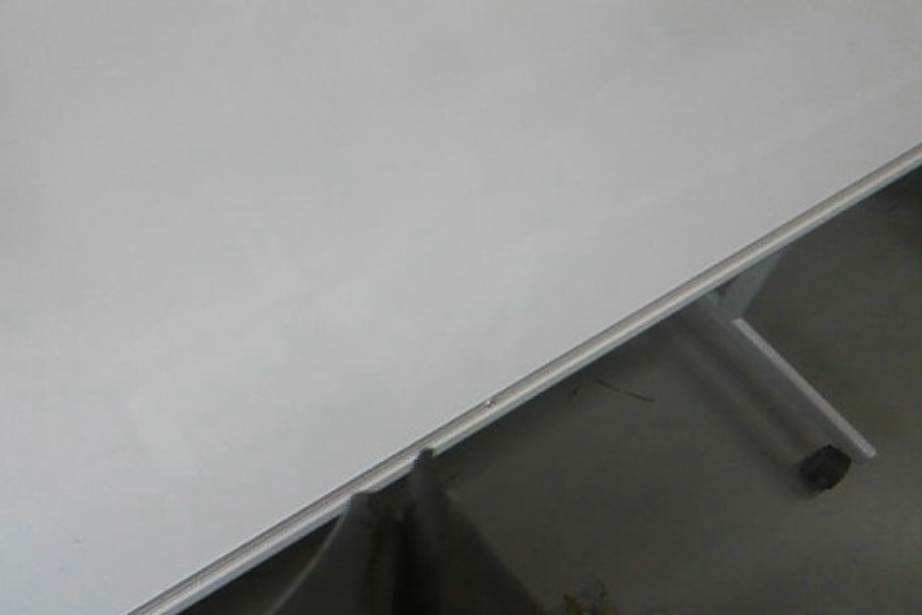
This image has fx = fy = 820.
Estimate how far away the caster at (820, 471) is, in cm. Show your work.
Physical size ≈ 6.9 cm
Endpoints: (807, 485), (840, 452)
Size in pixels = sqrt((840 - 807)^2 + (485 - 452)^2) = 47 px
Distance = focal length * physical size / size in pixels = 820 * 6.9 / 47 = 120.4 cm
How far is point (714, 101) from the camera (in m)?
0.512
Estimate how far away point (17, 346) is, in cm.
36.5
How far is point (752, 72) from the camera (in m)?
0.518
